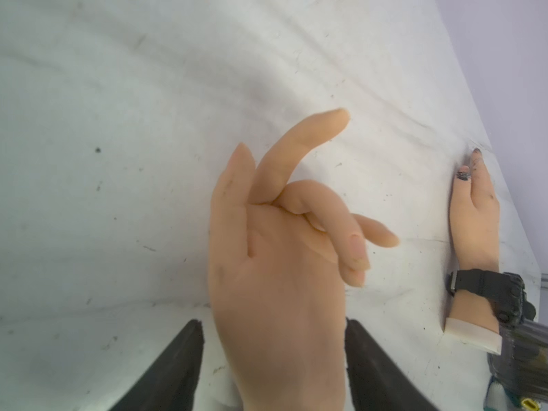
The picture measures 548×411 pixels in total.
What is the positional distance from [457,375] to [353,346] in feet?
1.07

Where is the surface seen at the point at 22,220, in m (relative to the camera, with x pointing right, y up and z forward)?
(-0.096, -0.005, 0.089)

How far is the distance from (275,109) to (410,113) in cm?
18.8

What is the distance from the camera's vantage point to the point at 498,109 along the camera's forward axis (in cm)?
38.9

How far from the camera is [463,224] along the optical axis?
283mm

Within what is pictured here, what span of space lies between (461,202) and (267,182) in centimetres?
29.5

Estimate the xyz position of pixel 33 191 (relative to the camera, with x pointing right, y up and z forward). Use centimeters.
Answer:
(-9.4, 0.5, 9.1)

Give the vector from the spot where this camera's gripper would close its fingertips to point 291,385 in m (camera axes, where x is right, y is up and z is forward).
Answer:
(0.007, -0.022, 0.003)

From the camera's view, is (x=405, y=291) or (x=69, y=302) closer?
(x=69, y=302)

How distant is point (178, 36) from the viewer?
124 mm

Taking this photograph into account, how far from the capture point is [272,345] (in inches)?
3.83

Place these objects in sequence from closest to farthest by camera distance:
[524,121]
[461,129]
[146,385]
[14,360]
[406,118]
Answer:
[146,385] → [14,360] → [406,118] → [461,129] → [524,121]

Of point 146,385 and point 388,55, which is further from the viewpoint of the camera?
point 388,55

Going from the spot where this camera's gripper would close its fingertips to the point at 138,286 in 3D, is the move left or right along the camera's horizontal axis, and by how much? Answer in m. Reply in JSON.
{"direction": "left", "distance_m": 0.064}

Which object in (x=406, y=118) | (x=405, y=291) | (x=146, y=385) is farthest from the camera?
(x=406, y=118)

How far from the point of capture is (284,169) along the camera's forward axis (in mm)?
116

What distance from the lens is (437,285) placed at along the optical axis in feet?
0.90

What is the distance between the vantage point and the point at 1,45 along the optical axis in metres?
0.09

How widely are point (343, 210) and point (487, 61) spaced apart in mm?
443

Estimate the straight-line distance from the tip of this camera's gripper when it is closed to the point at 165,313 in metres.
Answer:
0.06

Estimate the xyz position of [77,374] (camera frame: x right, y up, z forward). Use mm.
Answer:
(-80, -65, 95)

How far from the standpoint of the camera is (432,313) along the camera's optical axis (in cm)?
26.4

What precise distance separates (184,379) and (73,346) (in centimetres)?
5.4

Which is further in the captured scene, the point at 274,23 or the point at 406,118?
the point at 406,118

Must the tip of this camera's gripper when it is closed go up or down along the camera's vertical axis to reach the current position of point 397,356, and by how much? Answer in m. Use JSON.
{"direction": "down", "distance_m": 0.085}

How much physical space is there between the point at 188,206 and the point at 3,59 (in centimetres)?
8.6

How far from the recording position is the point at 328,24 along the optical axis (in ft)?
0.63
